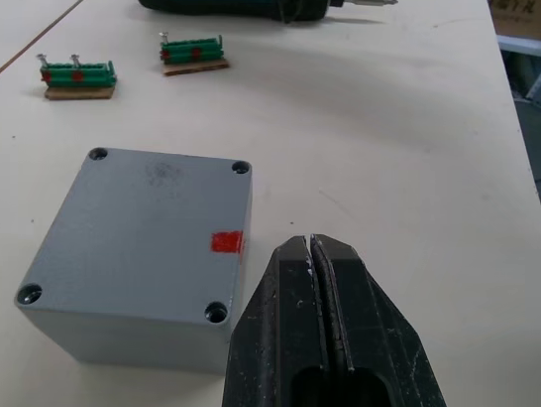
Let me know the depth of the grey lid at (144, 232). Answer in a sentence.
=> The estimated depth of the grey lid at (144, 232) from the camera is 145mm.
How far from the camera would you say the spot at (320, 160) is? Answer in a sentence.
=> From the lens, the spot at (320, 160) is about 253mm away.
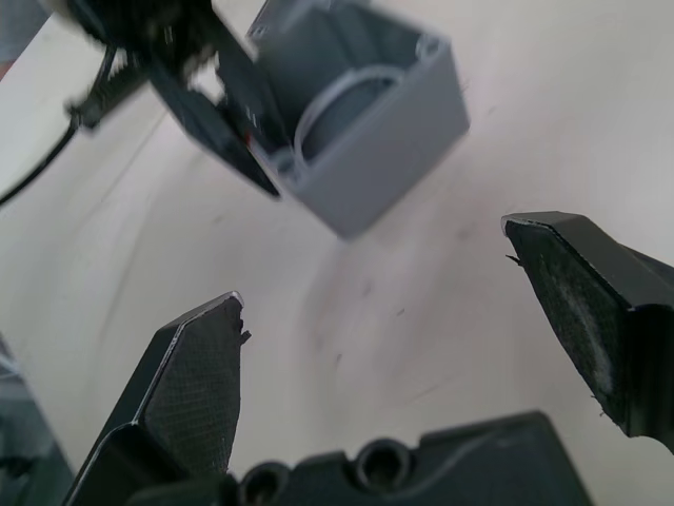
Let me know the depth of the spot at (121, 194). Answer in a sentence.
=> The estimated depth of the spot at (121, 194) from the camera is 248mm.
How far from the camera would you say the box at (368, 137) is? Answer in a sentence.
=> From the lens, the box at (368, 137) is about 130mm away.
